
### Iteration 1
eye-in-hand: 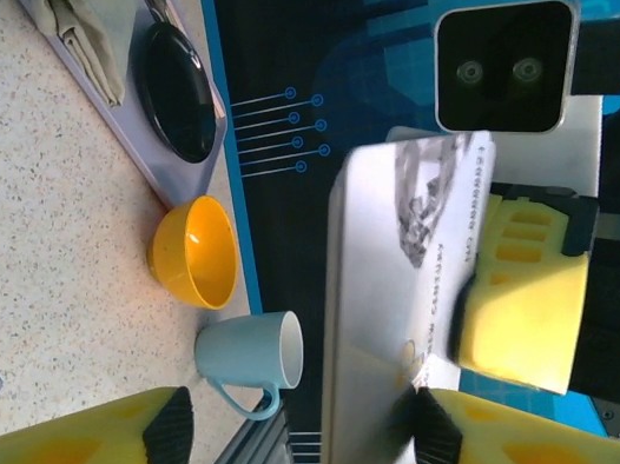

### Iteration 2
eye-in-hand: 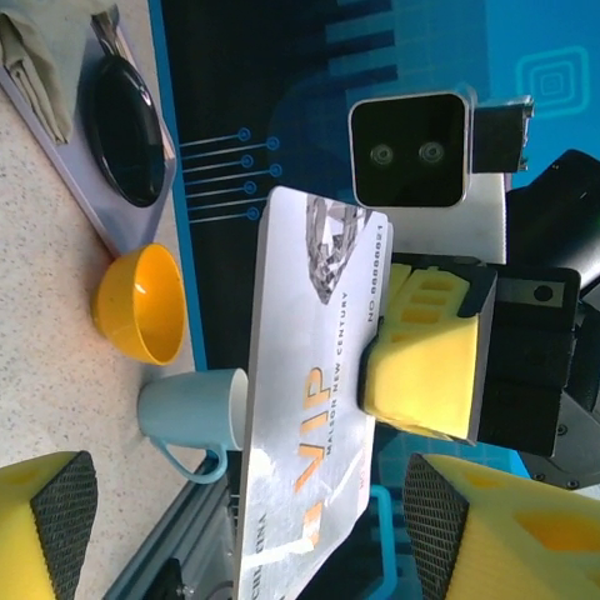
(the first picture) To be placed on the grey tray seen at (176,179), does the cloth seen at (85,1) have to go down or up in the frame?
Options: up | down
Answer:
down
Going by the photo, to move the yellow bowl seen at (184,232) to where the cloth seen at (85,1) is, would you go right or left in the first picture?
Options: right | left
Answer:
left
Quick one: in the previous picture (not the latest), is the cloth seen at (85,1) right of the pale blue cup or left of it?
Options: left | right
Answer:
left
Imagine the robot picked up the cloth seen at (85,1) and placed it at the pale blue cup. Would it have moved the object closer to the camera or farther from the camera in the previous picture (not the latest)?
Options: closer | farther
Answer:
farther
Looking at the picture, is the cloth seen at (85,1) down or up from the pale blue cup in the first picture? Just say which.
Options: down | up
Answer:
up
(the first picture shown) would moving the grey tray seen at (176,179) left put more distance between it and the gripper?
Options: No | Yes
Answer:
Yes
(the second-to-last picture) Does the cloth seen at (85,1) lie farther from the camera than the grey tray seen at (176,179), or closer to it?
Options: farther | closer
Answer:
closer
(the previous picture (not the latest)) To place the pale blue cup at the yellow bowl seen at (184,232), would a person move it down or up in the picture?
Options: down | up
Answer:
up
